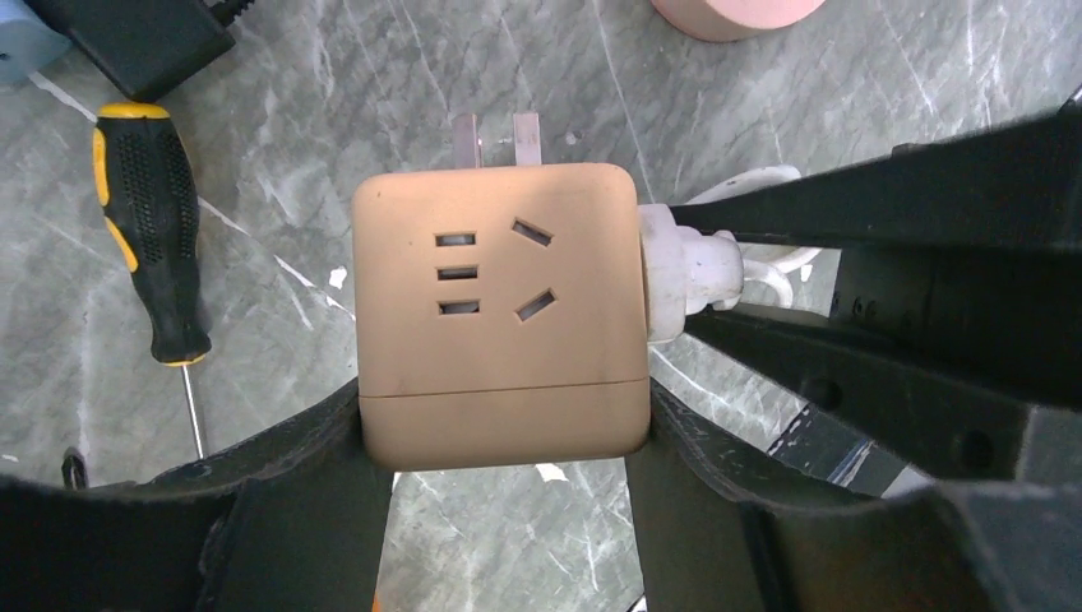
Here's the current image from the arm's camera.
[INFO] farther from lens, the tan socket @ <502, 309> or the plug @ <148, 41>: the plug
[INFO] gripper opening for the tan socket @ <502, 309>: 5.4 centimeters
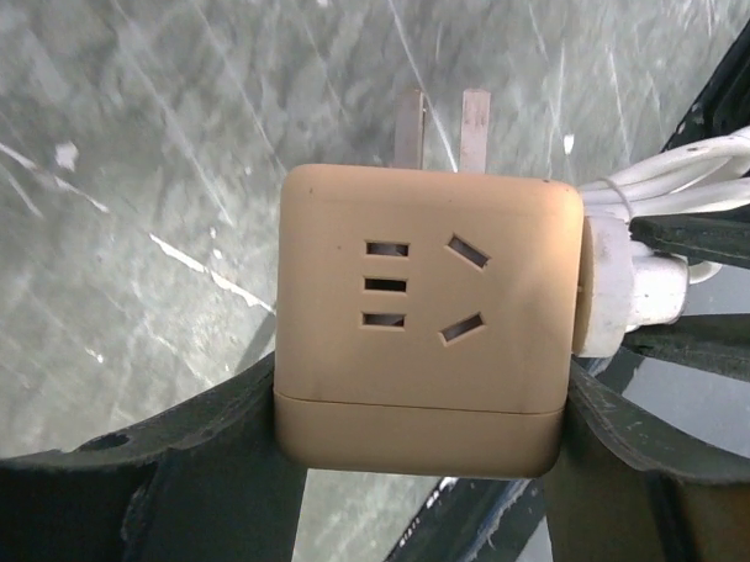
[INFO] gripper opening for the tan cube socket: 5.2 centimeters
